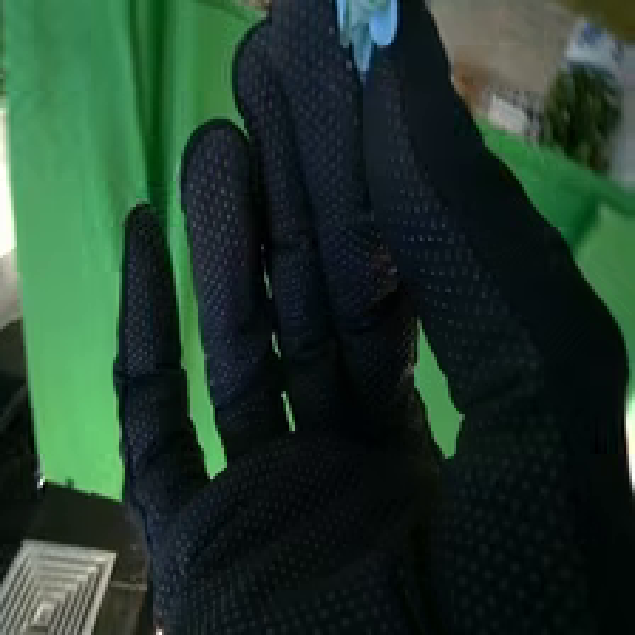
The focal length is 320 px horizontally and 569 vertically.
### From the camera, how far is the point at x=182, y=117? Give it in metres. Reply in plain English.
The point at x=182, y=117 appears at a camera distance of 0.768 m.

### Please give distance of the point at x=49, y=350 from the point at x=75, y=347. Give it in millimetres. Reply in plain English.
Going straight from the point at x=49, y=350 to the point at x=75, y=347 covers 68 mm.

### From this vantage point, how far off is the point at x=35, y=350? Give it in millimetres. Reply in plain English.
In camera coordinates, the point at x=35, y=350 has a depth of 894 mm.

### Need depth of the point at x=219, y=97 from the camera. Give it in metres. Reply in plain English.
From the viewpoint of this photo, the point at x=219, y=97 is 0.787 m away.

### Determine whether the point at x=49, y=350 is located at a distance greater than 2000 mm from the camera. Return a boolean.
False

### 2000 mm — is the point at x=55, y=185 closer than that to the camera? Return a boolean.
True

